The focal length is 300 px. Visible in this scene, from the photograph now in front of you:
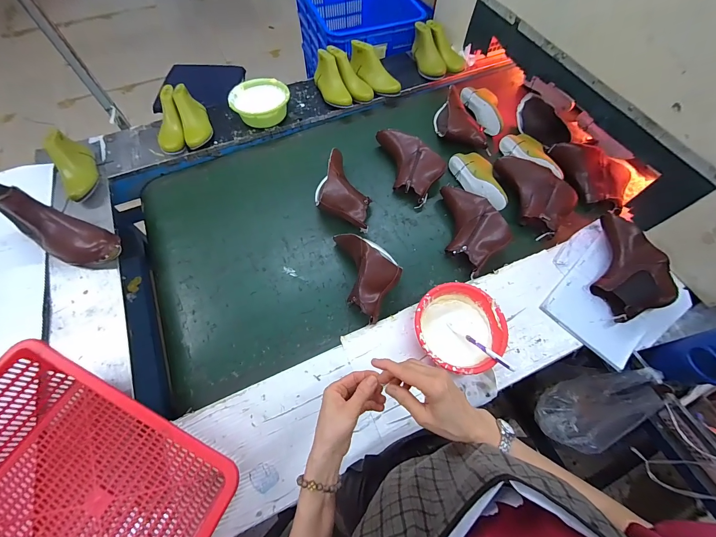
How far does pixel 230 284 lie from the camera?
2.612 ft

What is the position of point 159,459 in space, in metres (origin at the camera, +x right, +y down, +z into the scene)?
(-0.382, 0.368, 0.582)

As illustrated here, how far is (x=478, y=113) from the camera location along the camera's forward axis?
1.06m

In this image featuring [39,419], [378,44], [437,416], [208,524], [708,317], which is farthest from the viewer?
[378,44]

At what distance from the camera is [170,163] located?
958 millimetres

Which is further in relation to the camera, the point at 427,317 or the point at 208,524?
the point at 427,317

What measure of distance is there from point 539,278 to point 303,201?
68.6 centimetres

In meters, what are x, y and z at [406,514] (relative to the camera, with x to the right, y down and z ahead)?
(0.044, 0.222, 0.272)

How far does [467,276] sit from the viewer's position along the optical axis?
0.78m

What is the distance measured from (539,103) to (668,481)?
1133mm

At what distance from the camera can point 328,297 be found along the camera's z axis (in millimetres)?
779

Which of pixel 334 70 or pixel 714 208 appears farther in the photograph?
pixel 334 70

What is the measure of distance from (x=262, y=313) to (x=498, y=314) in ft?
1.82

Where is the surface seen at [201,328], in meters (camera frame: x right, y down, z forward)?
(-0.387, 0.149, 0.744)

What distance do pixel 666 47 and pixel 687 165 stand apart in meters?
0.25

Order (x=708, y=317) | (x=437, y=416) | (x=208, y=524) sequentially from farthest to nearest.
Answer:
(x=708, y=317) → (x=208, y=524) → (x=437, y=416)

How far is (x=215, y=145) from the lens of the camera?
3.206 feet

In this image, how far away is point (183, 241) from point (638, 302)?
1.16m

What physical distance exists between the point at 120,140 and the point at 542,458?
1.36 m

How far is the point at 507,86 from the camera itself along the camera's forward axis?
119.0cm

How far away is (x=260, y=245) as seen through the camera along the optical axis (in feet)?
2.78

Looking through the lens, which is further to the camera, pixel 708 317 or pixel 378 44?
pixel 378 44

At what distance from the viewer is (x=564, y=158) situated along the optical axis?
913mm
